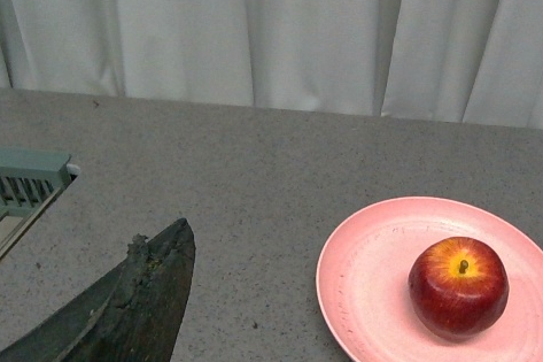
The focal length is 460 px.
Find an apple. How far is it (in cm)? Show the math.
Position in the image: (457, 278)
Endpoints: (436, 242), (481, 332)
Span in pixels = √((481 − 436)² + (332 − 242)²) = 101 px
Real span ≈ 7.6 cm
Distance from the camera = focal length × real span / span in pixels = 460 × 7.6 / 101 = 34.6 cm
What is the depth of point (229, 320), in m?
0.402
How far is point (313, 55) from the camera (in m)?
0.677
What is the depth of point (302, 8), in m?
0.639
